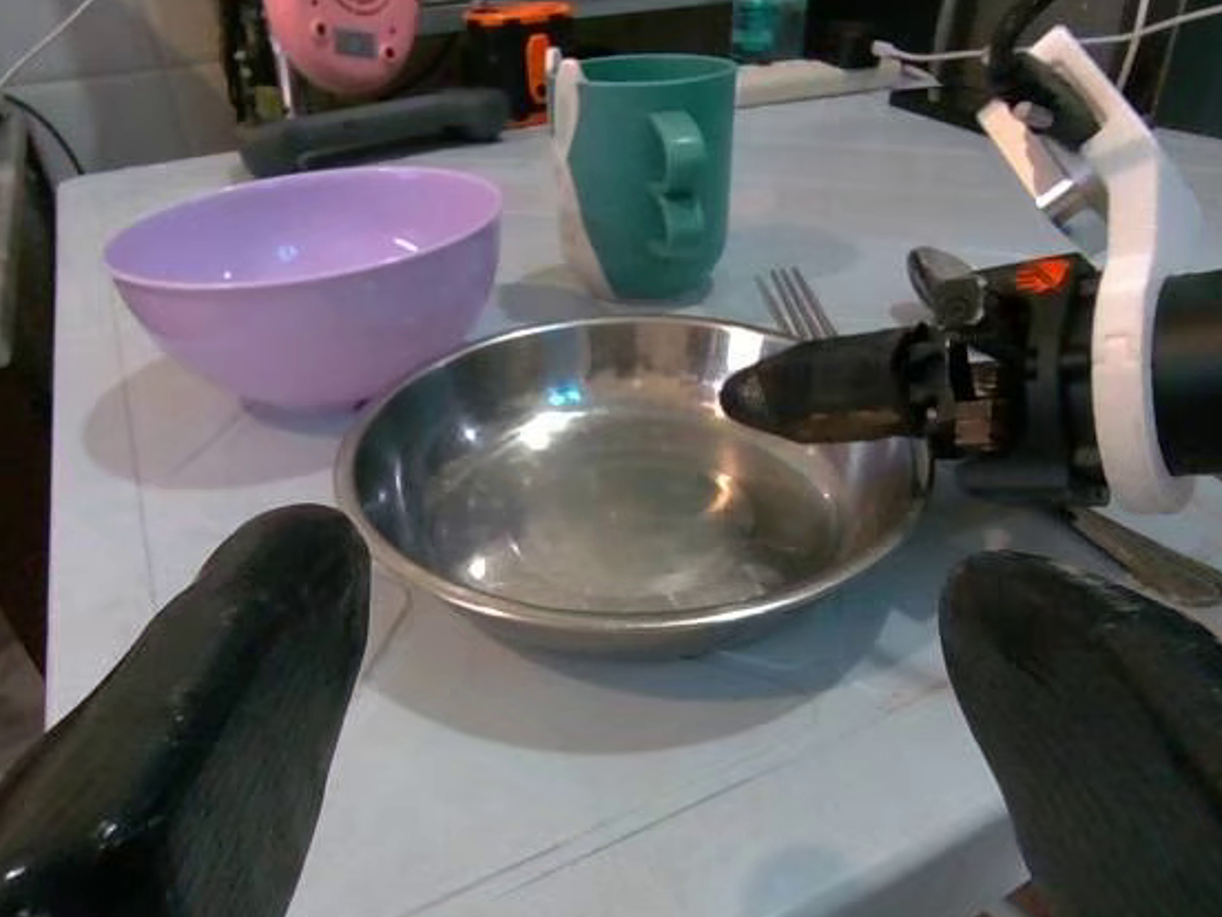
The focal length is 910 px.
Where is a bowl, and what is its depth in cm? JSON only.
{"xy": [308, 289], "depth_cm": 27.1}
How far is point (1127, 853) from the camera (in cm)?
7.0
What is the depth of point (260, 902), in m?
0.072
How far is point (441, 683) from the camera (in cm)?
22.1
